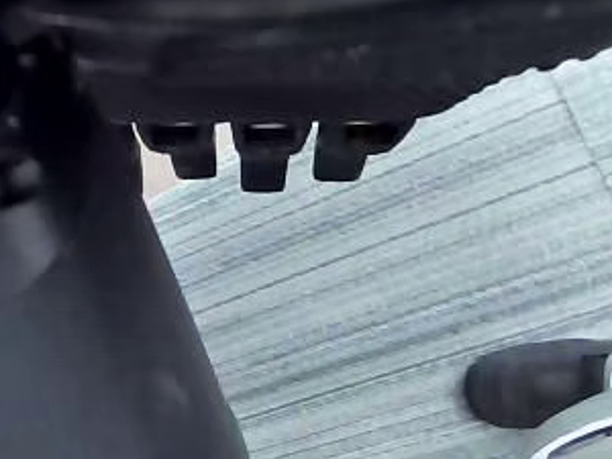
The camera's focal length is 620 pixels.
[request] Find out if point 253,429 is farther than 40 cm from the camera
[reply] Yes
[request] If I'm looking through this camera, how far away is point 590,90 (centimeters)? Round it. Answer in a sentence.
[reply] Measured from the camera, point 590,90 is 62 cm away.
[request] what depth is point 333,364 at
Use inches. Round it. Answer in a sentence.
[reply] From where the picture was taken, point 333,364 is about 24 in away.
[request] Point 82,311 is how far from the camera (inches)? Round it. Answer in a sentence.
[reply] The distance between the lens and point 82,311 is 2 in.
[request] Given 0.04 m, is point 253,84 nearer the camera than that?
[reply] No
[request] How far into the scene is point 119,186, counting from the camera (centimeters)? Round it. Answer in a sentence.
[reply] From the viewpoint of this photo, point 119,186 is 6 cm away.
